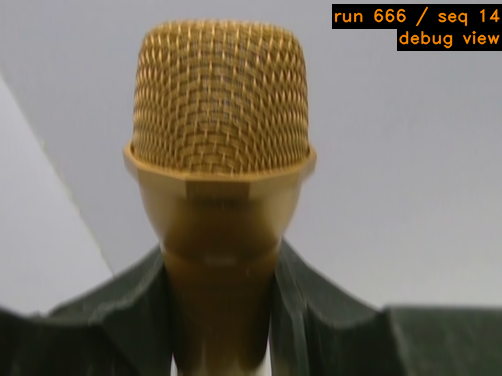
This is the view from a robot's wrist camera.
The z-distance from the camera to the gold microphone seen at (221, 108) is 7.6 cm.
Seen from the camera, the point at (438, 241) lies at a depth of 38.0 cm.
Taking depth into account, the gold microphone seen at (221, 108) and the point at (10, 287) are 25.8 cm apart.
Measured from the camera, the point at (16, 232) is 26.5 cm away.
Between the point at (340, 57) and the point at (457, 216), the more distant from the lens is the point at (457, 216).
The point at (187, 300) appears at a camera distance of 9.9 cm.
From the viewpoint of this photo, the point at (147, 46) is 7.9 cm away.
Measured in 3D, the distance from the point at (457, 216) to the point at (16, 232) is 41.4 cm.
